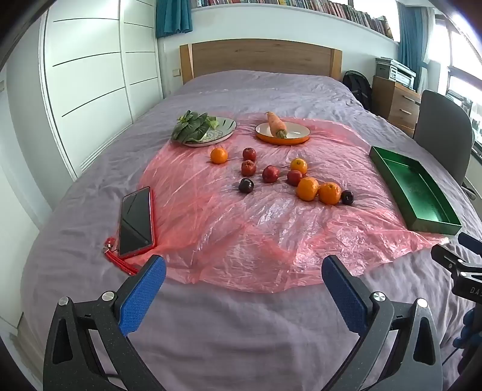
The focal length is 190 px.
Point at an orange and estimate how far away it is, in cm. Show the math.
Pixel: (307, 189)
Endpoints: (297, 185), (317, 192)
Span in pixels = √((317 − 297)² + (192 − 185)²) = 21 px
Physical span ≈ 3.8 cm
Distance from the camera = focal length × physical span ÷ span in pixels = 190 × 3.8 ÷ 21 = 34.4 cm
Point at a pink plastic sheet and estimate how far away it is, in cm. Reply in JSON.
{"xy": [261, 241], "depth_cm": 24.8}
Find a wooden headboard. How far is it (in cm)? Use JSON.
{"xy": [208, 57], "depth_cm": 131.5}
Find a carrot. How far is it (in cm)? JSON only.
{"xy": [276, 125], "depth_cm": 48.6}
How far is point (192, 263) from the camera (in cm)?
23.0
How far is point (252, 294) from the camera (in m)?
0.20
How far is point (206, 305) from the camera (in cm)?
19.2
